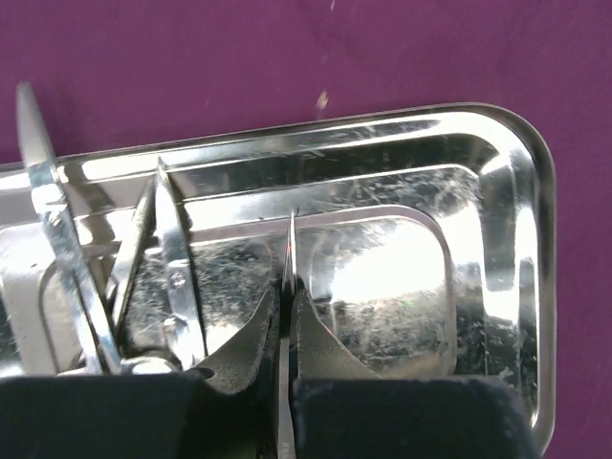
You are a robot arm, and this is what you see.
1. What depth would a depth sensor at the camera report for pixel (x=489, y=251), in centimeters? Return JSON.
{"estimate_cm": 15.2}
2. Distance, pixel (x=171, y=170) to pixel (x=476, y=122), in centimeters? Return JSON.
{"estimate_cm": 11.8}
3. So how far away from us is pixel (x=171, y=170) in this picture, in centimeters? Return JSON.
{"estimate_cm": 14.2}
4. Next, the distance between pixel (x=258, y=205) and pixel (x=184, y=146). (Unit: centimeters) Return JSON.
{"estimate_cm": 3.6}
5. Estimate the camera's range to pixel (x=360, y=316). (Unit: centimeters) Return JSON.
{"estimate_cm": 15.5}
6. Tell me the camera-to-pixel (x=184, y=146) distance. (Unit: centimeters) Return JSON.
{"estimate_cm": 14.1}
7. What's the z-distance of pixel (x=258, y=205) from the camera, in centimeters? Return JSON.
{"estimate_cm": 14.5}
